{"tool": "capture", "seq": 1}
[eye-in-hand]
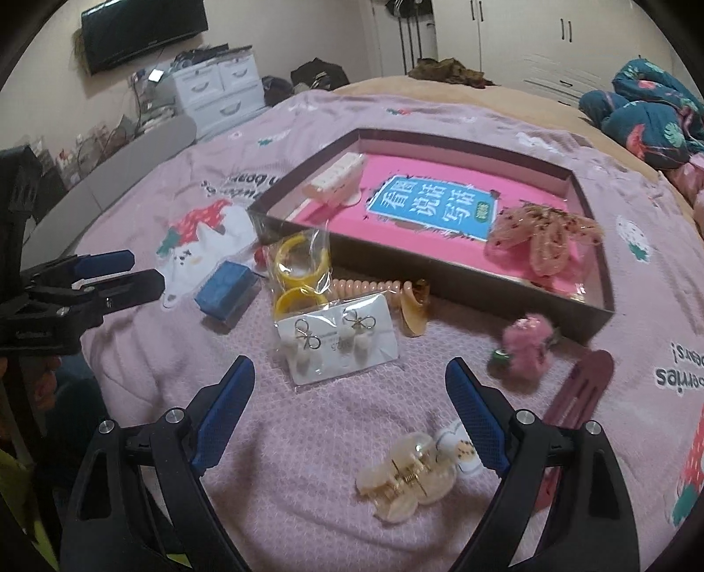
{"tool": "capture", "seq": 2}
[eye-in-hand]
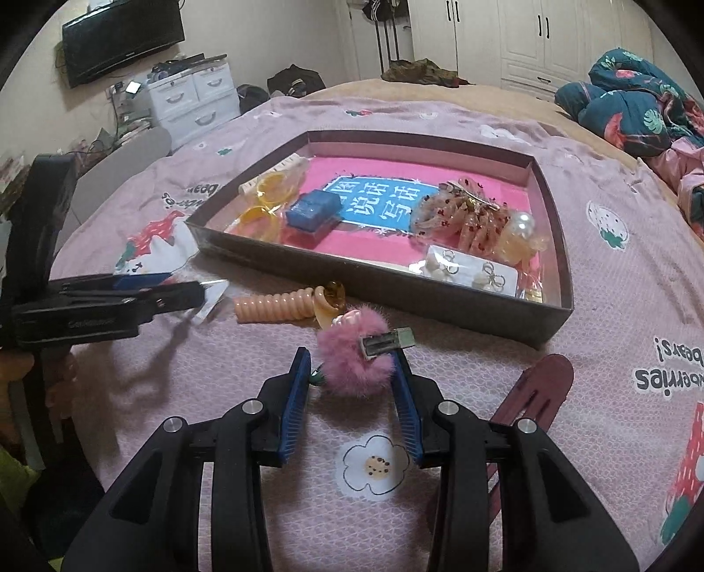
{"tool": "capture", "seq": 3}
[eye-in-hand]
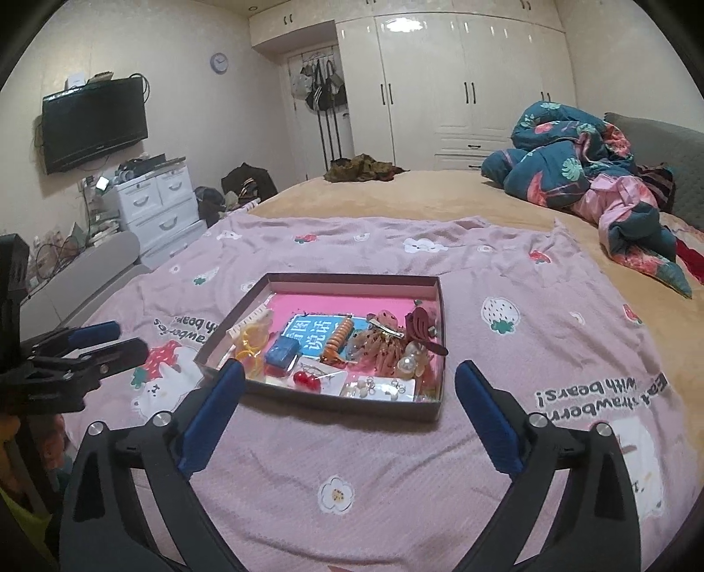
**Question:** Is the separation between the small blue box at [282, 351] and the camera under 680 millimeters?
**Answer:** Yep.

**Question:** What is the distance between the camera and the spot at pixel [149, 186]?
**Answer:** Around 1132 millimeters.

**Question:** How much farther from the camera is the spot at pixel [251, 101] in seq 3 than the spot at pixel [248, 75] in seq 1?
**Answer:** 1151 millimeters.

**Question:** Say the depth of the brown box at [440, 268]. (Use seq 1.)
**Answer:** Around 159 millimeters.

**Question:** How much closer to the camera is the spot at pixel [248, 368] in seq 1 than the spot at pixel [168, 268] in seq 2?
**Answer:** 115 millimeters.

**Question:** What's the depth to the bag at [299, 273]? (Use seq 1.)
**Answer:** Around 174 millimeters.

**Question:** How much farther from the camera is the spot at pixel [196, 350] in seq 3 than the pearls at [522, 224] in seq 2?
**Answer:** 209 millimeters.

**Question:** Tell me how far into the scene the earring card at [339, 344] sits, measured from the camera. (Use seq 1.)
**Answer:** Around 146 millimeters.

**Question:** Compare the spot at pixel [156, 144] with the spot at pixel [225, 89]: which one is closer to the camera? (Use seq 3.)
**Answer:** The spot at pixel [156, 144].

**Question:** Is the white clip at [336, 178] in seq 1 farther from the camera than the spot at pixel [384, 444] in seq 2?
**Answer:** Yep.

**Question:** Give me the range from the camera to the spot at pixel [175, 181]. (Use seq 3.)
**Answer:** Around 1314 millimeters.

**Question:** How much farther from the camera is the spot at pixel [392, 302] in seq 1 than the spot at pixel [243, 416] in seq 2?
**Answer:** 102 millimeters.

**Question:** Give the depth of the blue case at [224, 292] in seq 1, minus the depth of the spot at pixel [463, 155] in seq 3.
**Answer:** -2045 millimeters.

